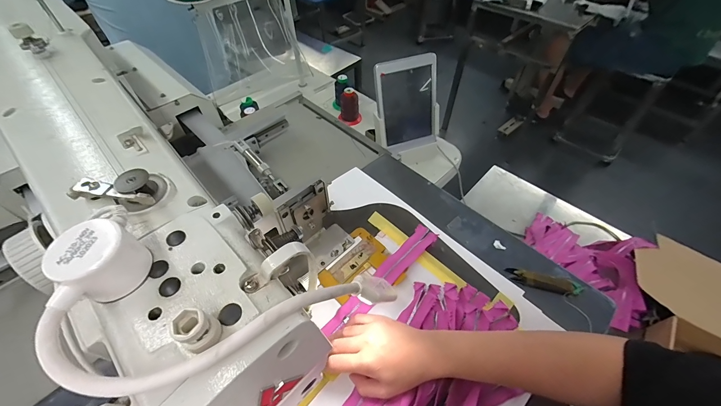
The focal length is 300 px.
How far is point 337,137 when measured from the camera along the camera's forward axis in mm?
692

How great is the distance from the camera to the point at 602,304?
1.430ft

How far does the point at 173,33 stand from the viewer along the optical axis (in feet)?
3.466

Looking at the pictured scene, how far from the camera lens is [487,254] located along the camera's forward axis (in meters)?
0.493

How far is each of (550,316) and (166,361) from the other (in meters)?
0.466

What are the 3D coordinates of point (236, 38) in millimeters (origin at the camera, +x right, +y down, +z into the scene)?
(-331, -437, 807)

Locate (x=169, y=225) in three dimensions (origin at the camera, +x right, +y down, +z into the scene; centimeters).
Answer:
(-13.6, 1.6, 21.5)

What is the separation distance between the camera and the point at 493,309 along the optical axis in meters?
0.431

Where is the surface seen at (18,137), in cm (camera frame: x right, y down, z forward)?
(-33.7, -6.4, 29.9)

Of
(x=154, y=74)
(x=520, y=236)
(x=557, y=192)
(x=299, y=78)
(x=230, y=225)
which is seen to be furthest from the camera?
(x=557, y=192)

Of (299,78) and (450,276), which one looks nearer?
(450,276)

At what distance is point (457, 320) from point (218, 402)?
33.1 cm

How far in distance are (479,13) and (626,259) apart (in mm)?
1469

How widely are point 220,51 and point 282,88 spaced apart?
8.61 inches

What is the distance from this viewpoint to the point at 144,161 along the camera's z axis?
0.258 metres

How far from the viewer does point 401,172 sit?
1.988 feet

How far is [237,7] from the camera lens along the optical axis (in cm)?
75.2

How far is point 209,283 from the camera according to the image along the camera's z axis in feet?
0.620

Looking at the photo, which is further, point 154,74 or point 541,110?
point 541,110

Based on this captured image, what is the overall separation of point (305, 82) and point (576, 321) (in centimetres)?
97.8

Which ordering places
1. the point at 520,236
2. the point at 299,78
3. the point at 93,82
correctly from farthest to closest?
1. the point at 299,78
2. the point at 520,236
3. the point at 93,82

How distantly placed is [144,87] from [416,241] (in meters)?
0.630

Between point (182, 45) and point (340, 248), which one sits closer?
point (340, 248)
